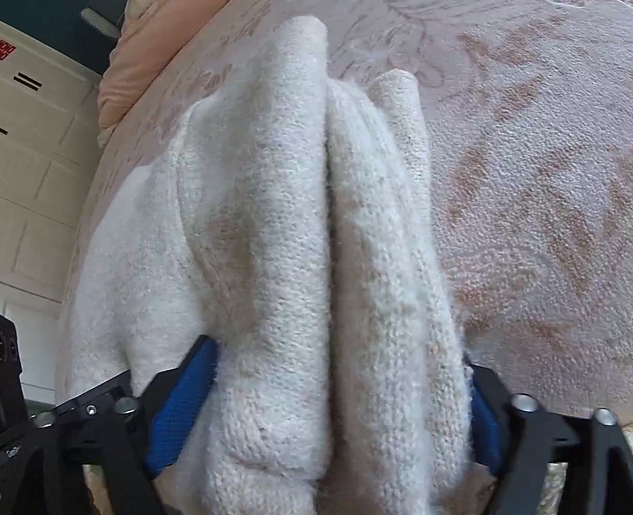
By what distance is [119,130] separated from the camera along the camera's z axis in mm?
863

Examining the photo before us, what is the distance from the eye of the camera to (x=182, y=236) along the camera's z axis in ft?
0.408

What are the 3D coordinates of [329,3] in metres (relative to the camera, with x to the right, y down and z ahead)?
(0.012, -0.270, 0.261)

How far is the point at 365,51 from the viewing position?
188 millimetres

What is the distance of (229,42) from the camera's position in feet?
1.376

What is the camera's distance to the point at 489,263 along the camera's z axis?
103mm

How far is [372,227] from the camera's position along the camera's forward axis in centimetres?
8.4

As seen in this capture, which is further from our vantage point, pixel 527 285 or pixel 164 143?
pixel 164 143

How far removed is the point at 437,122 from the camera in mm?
134

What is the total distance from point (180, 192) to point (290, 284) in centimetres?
8.2

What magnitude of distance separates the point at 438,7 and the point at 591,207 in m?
0.175

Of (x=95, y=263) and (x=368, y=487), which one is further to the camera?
(x=95, y=263)

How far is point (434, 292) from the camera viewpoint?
8.9 centimetres

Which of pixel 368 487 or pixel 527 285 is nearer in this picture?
pixel 368 487

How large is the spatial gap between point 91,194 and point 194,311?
0.945m

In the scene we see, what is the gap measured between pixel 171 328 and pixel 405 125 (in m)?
0.129

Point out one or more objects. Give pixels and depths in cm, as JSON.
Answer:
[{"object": "sweater", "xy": [302, 240], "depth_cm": 8.6}, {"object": "peach duvet", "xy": [178, 29], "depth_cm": 71.6}]

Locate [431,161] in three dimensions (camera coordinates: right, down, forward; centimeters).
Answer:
(5.0, -4.2, 12.9)
